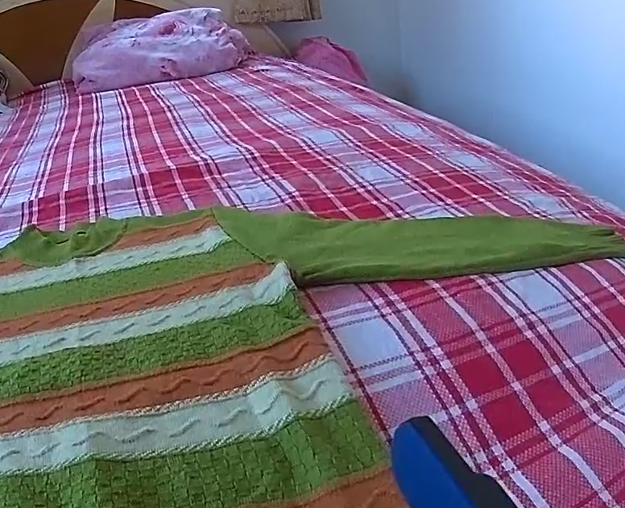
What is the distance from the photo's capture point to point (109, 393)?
0.994 ft

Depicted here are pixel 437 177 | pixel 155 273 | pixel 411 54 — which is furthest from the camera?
pixel 411 54

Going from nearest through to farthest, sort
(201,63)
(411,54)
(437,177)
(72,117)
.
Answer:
(437,177), (72,117), (201,63), (411,54)

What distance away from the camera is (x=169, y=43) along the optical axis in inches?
54.29

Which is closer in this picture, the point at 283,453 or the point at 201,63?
the point at 283,453

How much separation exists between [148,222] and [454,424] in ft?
1.28

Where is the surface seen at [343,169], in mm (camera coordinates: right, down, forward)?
(44, -112, 668)

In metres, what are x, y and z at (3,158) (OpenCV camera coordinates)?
(-0.604, -0.201, 0.843)

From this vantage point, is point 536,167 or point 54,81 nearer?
point 536,167

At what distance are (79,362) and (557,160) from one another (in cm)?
164.1

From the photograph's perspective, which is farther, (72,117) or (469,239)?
(72,117)

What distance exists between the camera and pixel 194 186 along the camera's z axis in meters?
0.62

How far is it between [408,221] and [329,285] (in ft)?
0.49

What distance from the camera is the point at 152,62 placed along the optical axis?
1.35 meters

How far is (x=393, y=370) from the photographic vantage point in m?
0.34

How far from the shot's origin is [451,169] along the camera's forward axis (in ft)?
2.22

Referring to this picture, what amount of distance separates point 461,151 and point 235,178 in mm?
361

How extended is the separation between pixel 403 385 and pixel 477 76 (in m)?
1.76

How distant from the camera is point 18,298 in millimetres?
407

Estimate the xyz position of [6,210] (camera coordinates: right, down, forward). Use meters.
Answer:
(-0.412, -0.064, 0.587)

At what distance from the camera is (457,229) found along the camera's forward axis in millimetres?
505

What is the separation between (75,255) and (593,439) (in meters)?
0.50

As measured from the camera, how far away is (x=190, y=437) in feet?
0.92
